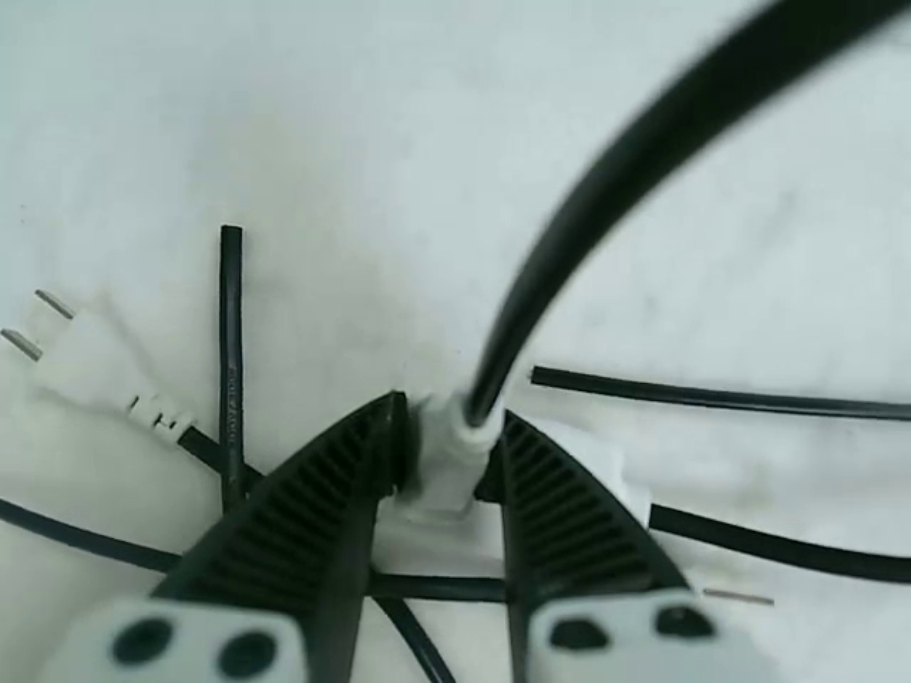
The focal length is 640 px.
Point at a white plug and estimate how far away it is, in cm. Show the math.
Pixel: (90, 369)
Edge pixels: (71, 402), (126, 346)
Size in pixels = √((126 − 71)² + (402 − 346)²) = 78 px
Real size ≈ 1.9 cm
Depth = focal length × real size ÷ size in pixels = 640 × 1.9 ÷ 78 = 15.6 cm
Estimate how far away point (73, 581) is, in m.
0.15
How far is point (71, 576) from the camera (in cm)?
15.1
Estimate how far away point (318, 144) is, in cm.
17.1
